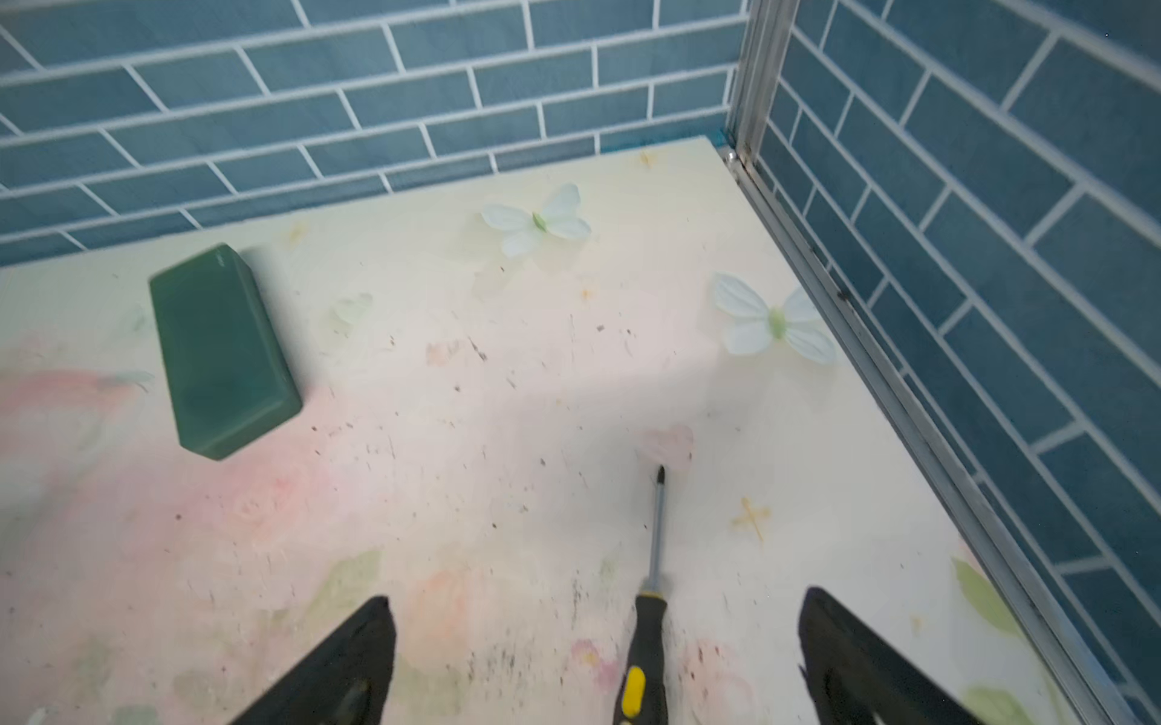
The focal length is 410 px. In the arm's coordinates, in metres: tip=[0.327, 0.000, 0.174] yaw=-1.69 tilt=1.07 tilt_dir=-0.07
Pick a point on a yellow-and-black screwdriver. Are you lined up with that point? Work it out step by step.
Yellow-and-black screwdriver: pixel (648, 635)
Where the gripper would land if it went straight down: (614, 646)
Offset right in the picture ≈ 0.019 m
Offset up in the picture ≈ 0.004 m
Picture right, in the arm's axes = (cos(yaw), sin(yaw)) = (cos(-1.69), sin(-1.69)) = (-0.119, -0.993)
Picture up, in the arm's axes = (-sin(yaw), cos(yaw)) = (0.993, -0.119)
Move = offset right × picture right + offset up × picture up = 0.019 × (-0.119, -0.993) + 0.004 × (0.993, -0.119) = (0.002, -0.019) m
Goal = tip + move = (0.327, 0.000) + (0.002, -0.019) = (0.329, -0.019) m
Length of the move = √(0.002² + (-0.019)²) = 0.019 m
Lined up (within 0.02 m)? 0.019 < 0.02, so yes
